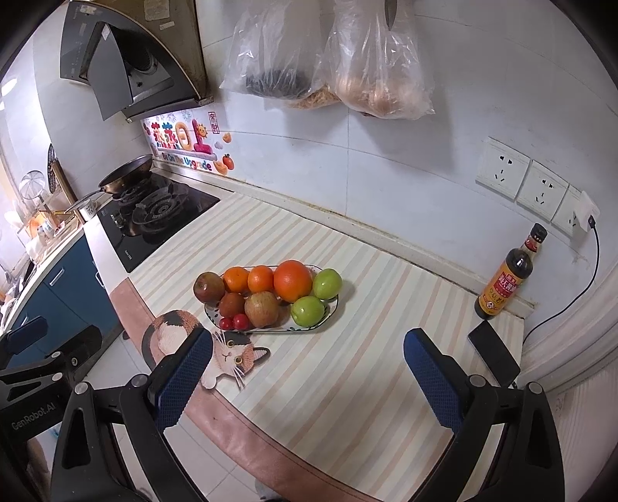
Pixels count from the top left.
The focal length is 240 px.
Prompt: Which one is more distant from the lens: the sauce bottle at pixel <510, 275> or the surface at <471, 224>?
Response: the surface at <471, 224>

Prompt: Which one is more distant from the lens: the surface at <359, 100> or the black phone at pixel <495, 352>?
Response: the black phone at pixel <495, 352>

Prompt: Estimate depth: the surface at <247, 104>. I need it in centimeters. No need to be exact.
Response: roughly 51 cm

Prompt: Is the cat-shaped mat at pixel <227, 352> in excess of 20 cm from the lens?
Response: yes

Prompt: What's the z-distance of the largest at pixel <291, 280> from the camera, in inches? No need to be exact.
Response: roughly 17 in

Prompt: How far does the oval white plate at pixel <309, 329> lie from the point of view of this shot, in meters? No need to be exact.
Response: roughly 0.42 m

